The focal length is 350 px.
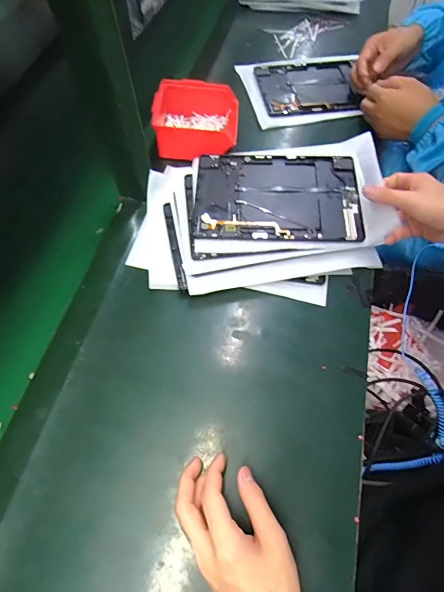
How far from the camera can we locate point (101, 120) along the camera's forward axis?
43.3 cm

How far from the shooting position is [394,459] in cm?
44.1

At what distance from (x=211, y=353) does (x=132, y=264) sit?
176 millimetres

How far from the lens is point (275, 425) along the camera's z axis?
0.404 m

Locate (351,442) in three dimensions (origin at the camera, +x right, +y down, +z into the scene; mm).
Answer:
(145, 163, 394)

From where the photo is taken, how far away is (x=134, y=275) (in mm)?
486

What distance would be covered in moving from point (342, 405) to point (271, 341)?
11.2cm

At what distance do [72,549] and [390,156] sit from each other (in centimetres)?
81.4

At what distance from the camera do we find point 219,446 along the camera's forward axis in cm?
39.2

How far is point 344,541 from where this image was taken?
35.1 centimetres

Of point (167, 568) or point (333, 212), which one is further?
point (333, 212)

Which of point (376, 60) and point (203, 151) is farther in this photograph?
point (376, 60)

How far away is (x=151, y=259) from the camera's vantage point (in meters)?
0.501

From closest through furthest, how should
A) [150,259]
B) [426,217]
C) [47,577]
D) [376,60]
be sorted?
[47,577]
[426,217]
[150,259]
[376,60]

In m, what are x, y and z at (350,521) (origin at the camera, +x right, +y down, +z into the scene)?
(0.131, 0.230, 0.359)

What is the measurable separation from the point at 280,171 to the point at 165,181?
18.0 cm

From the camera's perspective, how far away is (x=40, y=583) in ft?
1.082

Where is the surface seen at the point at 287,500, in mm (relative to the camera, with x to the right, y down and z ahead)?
(69, 214, 369)

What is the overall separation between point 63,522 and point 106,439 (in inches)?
3.30

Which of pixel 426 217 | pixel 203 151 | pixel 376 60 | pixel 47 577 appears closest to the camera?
pixel 47 577

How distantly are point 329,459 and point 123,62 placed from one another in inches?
19.53

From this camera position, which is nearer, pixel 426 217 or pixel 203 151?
pixel 426 217

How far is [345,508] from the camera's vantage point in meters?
0.365
